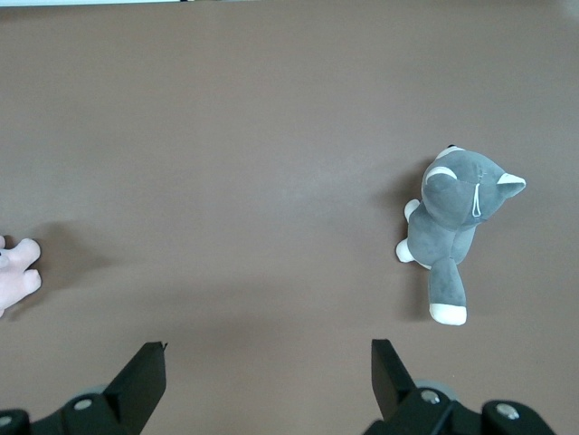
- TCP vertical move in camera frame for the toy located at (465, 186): Up.
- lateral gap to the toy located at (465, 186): 25 centimeters to the right.
